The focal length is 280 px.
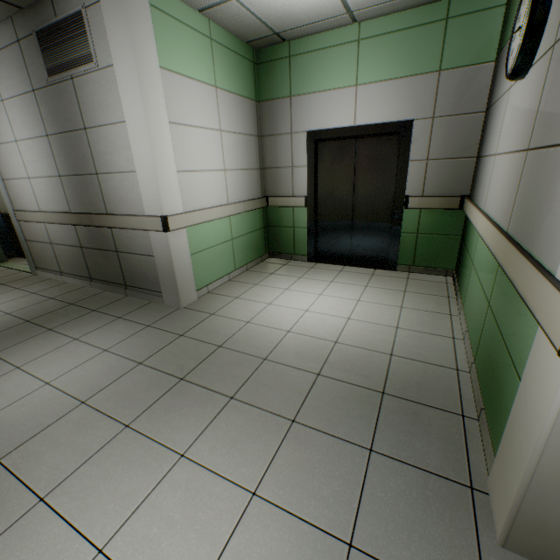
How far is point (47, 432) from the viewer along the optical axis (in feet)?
6.12

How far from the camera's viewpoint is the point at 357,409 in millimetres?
1932

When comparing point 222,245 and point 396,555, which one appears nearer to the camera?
point 396,555

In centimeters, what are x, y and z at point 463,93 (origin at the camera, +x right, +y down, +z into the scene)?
(222, -226, 339)

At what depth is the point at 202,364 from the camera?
8.09 ft

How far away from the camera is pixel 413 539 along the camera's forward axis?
1.25 metres

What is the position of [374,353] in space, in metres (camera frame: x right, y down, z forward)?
(0.85, 0.66, 2.51)

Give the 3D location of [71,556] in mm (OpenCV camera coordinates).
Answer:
(-927, 1231, 1244)

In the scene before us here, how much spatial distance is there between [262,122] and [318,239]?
2146mm

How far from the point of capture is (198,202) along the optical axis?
3590 millimetres

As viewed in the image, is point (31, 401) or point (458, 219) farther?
point (458, 219)

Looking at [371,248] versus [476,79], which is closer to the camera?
[476,79]

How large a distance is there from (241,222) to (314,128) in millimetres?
1819

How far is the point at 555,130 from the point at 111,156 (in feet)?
12.4

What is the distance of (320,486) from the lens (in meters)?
1.47

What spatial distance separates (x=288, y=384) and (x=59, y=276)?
4574 millimetres

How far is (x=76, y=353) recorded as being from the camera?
8.85 feet

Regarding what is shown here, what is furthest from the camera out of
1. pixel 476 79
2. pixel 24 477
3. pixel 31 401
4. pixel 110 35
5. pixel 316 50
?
pixel 316 50

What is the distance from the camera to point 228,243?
4.27m

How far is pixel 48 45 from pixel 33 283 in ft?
11.3

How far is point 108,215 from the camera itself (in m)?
3.51

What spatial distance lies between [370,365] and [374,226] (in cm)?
275

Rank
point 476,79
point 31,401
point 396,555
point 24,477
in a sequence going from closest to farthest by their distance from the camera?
point 396,555 → point 24,477 → point 31,401 → point 476,79
